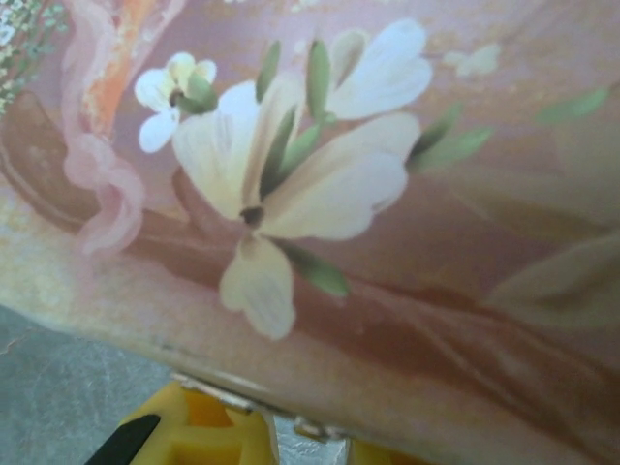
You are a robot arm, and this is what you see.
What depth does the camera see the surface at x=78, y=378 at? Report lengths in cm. 25.6 centimeters
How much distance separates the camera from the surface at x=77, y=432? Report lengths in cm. 26.3 centimeters
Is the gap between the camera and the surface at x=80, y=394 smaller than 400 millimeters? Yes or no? Yes
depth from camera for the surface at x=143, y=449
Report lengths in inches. 2.1 inches
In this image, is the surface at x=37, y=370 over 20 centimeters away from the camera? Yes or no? Yes
